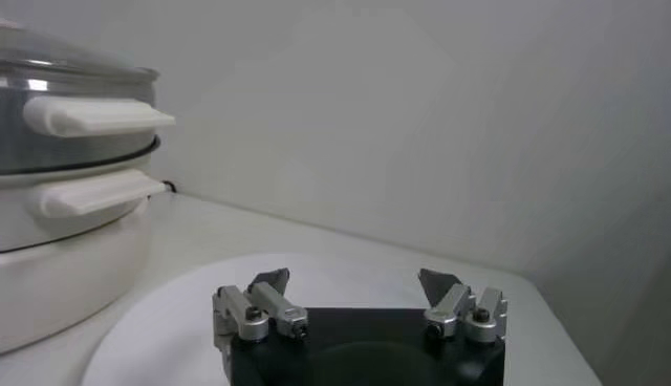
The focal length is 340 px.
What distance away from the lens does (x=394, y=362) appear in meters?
0.127

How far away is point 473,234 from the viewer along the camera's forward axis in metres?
0.549

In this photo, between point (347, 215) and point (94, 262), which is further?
point (347, 215)

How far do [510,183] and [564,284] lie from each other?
192 millimetres

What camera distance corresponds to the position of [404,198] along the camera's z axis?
0.555m

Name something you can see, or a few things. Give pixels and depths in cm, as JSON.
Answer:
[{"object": "empty white plate", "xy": [188, 303], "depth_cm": 33.0}, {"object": "steamer", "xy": [62, 142], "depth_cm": 24.0}]

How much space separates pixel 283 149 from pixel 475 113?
30.4 cm

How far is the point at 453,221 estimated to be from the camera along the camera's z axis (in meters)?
0.550

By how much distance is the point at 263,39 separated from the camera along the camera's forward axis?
540mm

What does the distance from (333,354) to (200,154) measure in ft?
1.807

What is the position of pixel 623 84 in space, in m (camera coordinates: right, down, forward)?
(0.378, -0.146, 0.453)

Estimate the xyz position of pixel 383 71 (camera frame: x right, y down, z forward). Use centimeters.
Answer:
(6.5, -18.2, 51.0)

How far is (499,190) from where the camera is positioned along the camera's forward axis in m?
0.522

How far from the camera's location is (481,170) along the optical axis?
51.9cm

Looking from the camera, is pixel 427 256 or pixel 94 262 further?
pixel 427 256

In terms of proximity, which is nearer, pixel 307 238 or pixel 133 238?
pixel 133 238

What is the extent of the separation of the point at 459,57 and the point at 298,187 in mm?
318

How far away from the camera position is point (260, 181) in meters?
0.597
